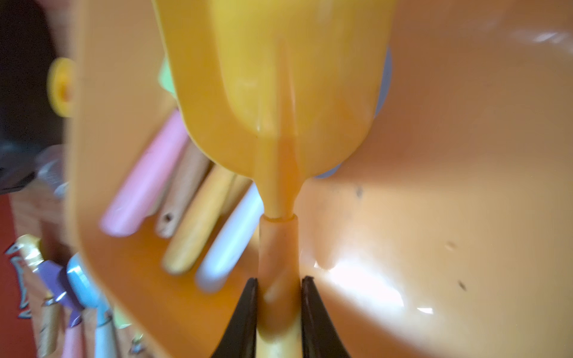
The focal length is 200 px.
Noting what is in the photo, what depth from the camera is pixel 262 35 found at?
2.76 inches

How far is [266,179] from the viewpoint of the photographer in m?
0.085

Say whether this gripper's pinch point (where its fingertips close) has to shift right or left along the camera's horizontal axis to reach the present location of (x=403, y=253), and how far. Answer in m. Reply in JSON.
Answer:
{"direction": "right", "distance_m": 0.078}

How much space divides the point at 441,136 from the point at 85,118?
235 mm

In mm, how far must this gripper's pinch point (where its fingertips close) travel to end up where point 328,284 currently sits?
70

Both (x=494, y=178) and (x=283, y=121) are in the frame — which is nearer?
(x=283, y=121)

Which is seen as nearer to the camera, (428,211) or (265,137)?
(265,137)

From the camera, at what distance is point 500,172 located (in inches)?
4.09

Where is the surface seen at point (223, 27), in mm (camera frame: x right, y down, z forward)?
(-20, -49, 71)

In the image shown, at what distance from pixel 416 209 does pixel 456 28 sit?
0.302 feet

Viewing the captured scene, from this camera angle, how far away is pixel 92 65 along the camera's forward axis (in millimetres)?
142

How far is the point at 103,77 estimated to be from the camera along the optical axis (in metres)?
0.148

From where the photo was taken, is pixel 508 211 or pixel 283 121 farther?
pixel 508 211

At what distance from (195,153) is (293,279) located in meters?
0.116

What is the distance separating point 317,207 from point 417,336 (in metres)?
0.100

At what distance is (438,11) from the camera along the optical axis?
0.105 metres

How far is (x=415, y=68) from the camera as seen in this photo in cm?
11.2

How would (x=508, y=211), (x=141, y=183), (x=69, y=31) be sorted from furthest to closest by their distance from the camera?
(x=69, y=31) → (x=141, y=183) → (x=508, y=211)

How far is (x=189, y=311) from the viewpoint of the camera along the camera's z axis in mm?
140

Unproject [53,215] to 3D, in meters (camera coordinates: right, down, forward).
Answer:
(-0.367, 0.062, 0.324)

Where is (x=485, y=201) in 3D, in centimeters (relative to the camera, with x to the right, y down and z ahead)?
(11.1, 1.4, 10.8)

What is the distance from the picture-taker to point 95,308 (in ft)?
1.001

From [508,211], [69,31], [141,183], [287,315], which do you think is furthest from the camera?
[69,31]

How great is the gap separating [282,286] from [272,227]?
2.2 cm

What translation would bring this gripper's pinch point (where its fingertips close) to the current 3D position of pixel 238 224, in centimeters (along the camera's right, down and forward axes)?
(-3.2, -1.6, 5.4)

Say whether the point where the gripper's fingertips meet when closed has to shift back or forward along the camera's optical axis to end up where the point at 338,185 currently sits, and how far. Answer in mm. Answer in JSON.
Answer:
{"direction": "forward", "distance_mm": 42}

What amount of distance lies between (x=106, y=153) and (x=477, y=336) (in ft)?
0.908
